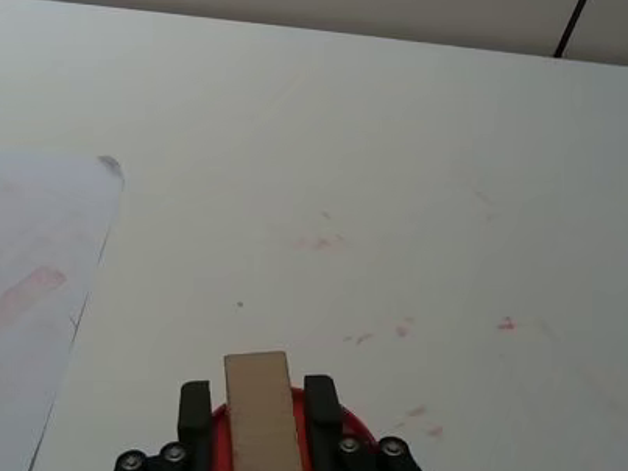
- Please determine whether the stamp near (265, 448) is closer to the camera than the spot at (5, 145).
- yes
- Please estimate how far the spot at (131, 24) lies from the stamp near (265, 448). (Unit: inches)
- ~12.1 in
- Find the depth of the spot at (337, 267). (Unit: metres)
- ~0.268 m
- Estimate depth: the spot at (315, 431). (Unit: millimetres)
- ~150 mm
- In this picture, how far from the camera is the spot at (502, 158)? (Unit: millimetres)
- ~333 mm
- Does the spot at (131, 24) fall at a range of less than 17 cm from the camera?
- no
